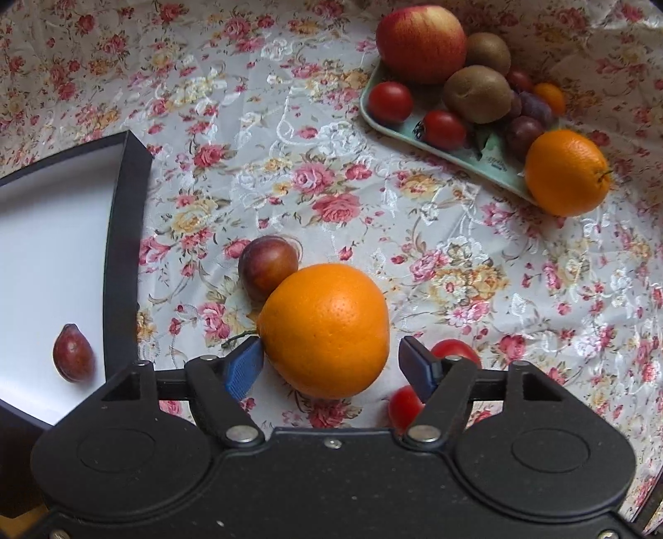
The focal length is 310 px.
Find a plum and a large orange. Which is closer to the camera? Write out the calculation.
Plum: at (267, 265), depth ≈ 16.7 cm
Large orange: at (327, 332), depth ≈ 12.7 cm
Compare the depths: 12.7 < 16.7
Closer: large orange
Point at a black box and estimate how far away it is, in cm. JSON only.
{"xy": [124, 249], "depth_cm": 16.6}
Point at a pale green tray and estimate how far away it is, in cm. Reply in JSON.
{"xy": [398, 132], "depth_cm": 21.4}
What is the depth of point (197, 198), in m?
0.200
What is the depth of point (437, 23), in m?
0.161
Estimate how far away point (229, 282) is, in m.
0.189
